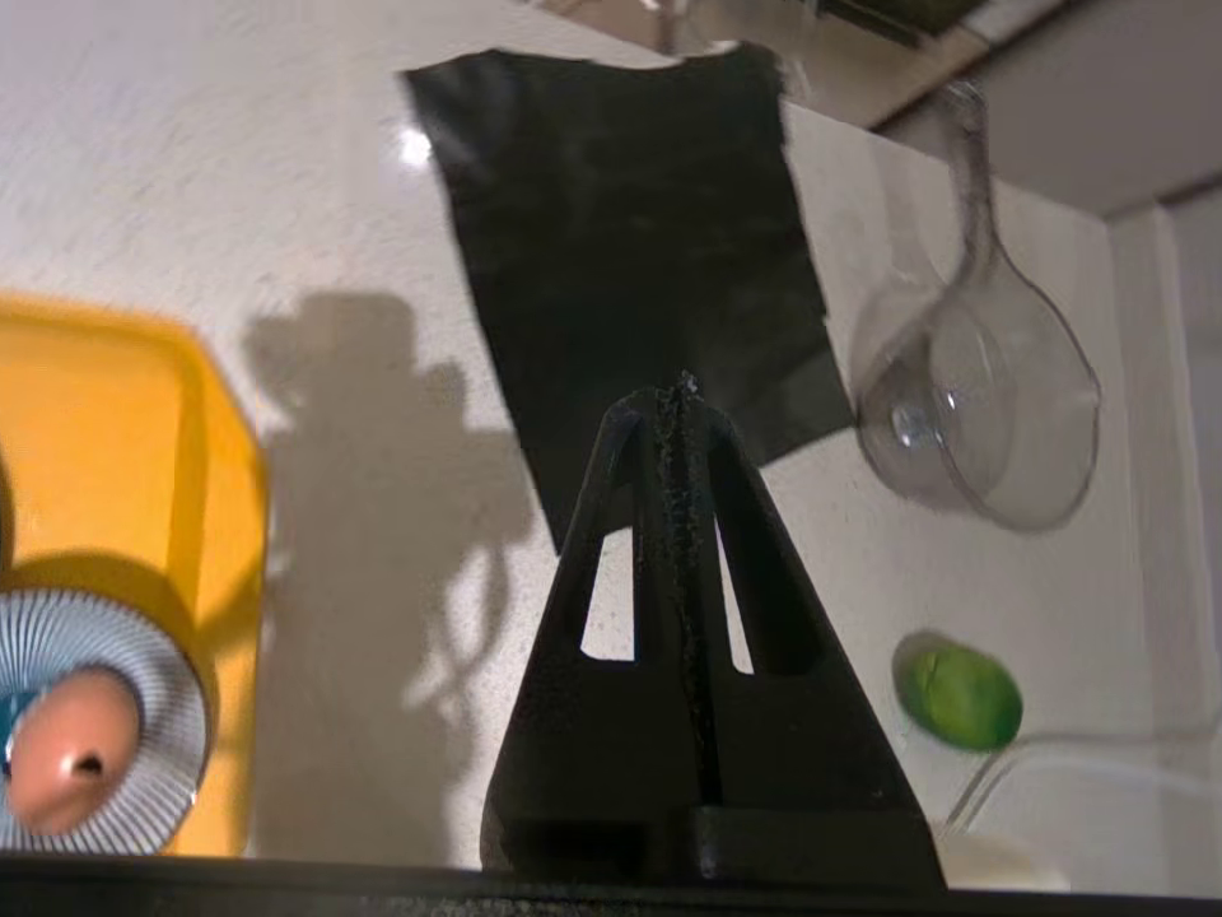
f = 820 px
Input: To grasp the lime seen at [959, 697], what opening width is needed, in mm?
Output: 85
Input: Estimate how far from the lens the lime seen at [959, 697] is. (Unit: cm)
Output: 50.2
